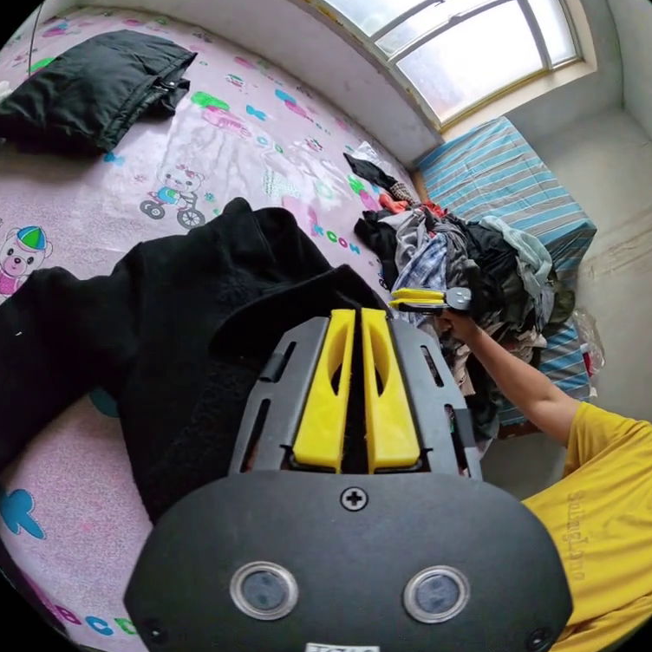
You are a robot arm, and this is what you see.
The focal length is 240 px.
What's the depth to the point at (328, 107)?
102.7 centimetres
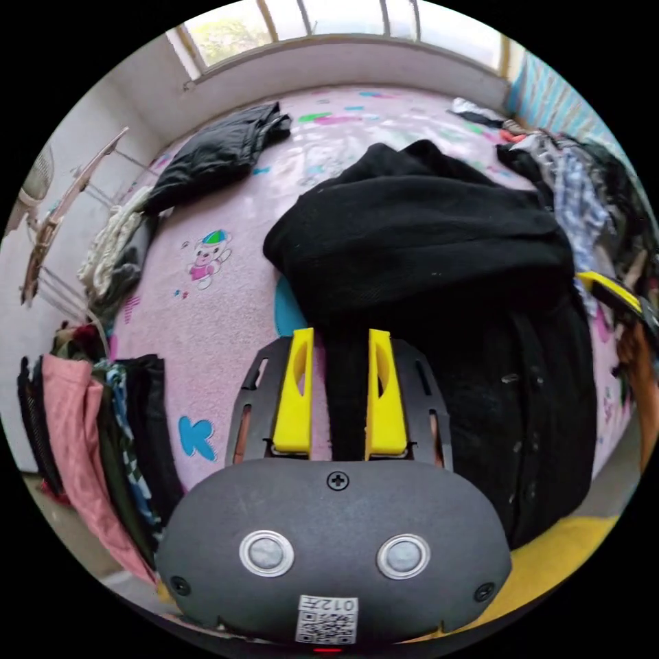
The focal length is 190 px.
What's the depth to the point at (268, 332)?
23.7 centimetres
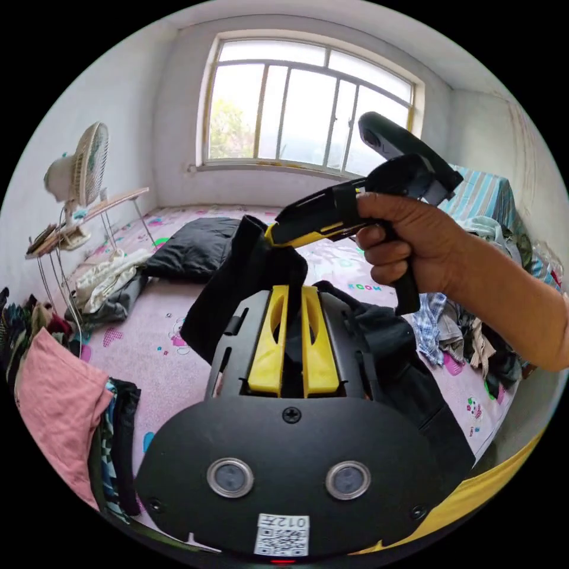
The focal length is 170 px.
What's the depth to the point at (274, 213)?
134.4 centimetres
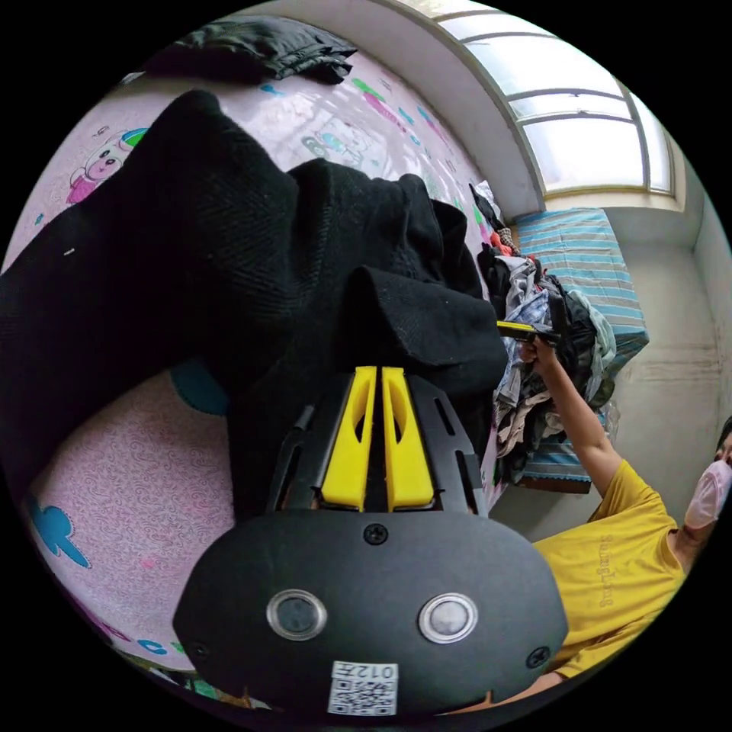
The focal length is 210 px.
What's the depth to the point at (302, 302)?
10.7 centimetres
